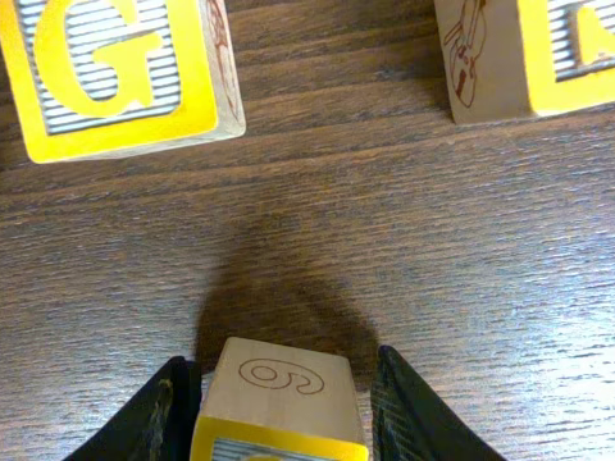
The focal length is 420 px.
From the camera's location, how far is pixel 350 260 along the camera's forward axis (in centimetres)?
9.8

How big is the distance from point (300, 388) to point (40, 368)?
7.3 cm

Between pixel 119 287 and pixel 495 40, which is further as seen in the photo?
pixel 119 287

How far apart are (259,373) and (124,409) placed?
2.8 centimetres

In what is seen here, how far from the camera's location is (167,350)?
102 mm

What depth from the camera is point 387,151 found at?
3.68 inches

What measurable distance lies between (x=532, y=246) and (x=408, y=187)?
31 mm

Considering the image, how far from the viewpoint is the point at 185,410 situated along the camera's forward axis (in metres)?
0.088

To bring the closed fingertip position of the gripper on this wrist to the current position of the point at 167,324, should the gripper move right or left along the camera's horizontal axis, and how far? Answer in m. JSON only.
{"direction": "left", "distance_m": 0.026}

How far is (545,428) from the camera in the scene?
0.347 ft

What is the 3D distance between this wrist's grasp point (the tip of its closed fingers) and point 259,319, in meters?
0.014

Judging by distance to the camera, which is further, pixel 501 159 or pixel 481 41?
pixel 501 159

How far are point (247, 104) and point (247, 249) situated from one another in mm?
33

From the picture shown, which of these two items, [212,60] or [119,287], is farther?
[119,287]

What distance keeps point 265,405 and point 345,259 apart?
0.123 feet

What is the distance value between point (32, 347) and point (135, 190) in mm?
52

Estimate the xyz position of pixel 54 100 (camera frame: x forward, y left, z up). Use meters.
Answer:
(0.060, 0.039, 0.020)

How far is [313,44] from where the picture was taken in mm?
89

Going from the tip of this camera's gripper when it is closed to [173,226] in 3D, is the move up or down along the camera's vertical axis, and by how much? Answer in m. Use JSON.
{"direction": "up", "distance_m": 0.035}

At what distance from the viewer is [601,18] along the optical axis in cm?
5.9

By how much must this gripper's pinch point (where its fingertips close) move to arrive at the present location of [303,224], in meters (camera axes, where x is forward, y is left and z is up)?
(0.002, -0.008, 0.035)

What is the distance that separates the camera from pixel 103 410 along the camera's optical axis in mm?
106

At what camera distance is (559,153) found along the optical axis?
9.4cm

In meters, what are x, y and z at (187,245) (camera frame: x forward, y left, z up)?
(0.097, 0.029, -0.004)

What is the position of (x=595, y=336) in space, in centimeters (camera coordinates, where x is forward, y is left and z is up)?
(10.1, -6.6, -2.4)
